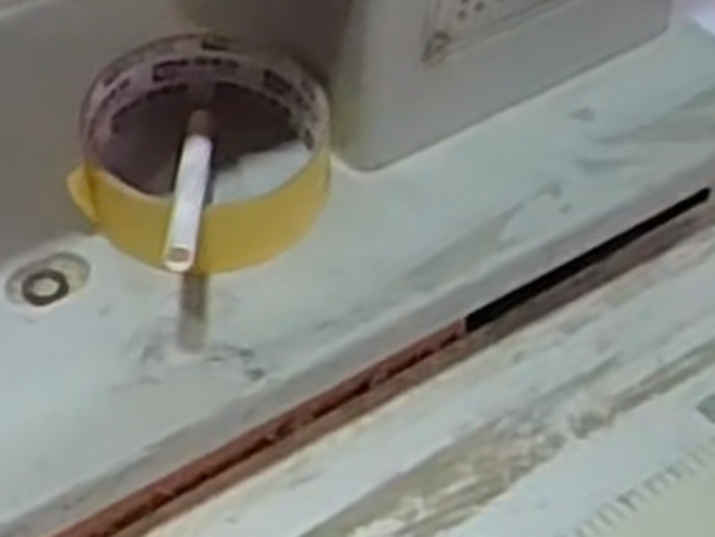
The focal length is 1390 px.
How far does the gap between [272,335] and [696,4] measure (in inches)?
11.33

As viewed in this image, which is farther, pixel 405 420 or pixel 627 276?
pixel 627 276

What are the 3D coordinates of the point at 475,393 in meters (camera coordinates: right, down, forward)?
(0.039, 0.042, 0.482)

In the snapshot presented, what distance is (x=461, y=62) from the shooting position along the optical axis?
45.8 centimetres

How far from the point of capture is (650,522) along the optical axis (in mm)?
454

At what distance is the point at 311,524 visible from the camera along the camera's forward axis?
0.443 m

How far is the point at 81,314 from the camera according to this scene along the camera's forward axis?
42.0 cm

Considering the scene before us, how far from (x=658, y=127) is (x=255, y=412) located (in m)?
0.178

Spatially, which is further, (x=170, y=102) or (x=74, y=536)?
(x=170, y=102)

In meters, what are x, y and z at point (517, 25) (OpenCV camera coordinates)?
(0.053, -0.080, 0.462)

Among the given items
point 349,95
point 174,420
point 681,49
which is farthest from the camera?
point 681,49

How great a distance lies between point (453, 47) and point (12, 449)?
18.8cm

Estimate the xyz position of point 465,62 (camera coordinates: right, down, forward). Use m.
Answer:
(0.035, -0.068, 0.459)

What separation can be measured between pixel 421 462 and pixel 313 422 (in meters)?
0.037

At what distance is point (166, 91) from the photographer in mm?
477

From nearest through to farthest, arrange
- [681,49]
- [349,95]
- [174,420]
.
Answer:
[174,420], [349,95], [681,49]

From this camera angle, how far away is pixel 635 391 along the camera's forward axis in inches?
19.13

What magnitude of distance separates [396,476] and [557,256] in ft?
0.294

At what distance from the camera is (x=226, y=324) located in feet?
1.387

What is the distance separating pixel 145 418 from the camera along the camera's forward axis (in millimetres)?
399

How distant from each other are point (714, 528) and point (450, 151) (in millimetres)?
145

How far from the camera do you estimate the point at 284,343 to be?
1.379 ft

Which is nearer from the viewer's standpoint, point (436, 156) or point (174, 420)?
point (174, 420)
